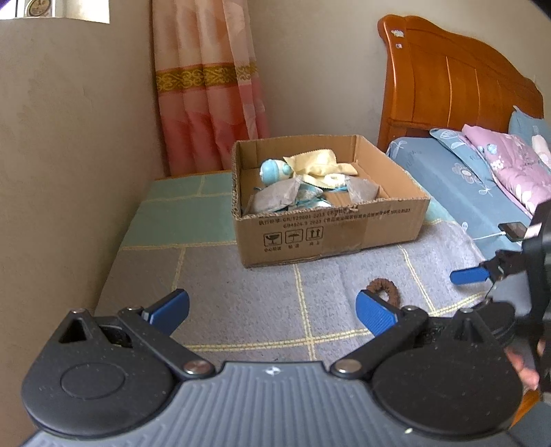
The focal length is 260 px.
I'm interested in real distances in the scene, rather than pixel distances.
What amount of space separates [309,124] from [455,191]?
28.61 inches

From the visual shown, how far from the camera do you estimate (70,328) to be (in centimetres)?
6.8

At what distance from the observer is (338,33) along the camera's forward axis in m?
0.87

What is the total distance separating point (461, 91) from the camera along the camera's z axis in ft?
2.99

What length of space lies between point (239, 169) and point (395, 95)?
0.89 metres

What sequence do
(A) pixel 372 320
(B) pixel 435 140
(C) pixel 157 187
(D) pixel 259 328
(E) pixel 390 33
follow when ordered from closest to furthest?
(A) pixel 372 320, (D) pixel 259 328, (C) pixel 157 187, (E) pixel 390 33, (B) pixel 435 140

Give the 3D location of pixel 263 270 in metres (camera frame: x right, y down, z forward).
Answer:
(-0.012, 0.047, 0.309)

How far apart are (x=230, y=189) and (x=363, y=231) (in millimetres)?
254

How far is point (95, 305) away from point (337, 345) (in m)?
0.30

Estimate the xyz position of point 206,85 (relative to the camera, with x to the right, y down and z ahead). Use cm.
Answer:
(-18.6, -40.7, 61.4)

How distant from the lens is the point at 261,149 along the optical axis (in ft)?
1.53

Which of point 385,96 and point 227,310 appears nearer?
point 227,310

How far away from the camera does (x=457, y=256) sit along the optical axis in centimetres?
30.7

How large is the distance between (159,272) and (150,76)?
565 millimetres

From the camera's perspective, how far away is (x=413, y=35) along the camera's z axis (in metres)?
0.79

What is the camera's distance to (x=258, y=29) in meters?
0.83

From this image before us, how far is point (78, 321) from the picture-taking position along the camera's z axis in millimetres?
73

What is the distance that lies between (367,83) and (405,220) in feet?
3.43

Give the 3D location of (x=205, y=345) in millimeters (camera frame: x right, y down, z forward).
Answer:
(-68, 115, 233)

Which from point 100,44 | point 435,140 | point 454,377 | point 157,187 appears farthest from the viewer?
point 435,140

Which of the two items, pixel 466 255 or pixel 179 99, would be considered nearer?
pixel 466 255

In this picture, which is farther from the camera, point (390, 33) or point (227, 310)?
point (390, 33)

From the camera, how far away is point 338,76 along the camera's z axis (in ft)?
3.28
